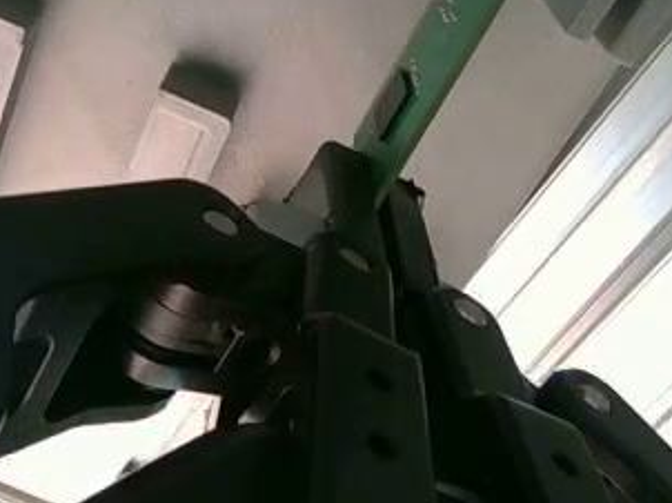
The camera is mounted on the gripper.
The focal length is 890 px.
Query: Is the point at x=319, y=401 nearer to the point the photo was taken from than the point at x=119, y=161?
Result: yep
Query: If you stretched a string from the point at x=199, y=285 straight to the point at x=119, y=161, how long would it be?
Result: 4.2 inches
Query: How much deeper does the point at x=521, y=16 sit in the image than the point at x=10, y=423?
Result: 3.8 inches
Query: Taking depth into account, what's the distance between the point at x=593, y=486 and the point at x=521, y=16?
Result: 4.9 inches
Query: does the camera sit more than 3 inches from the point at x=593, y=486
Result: yep
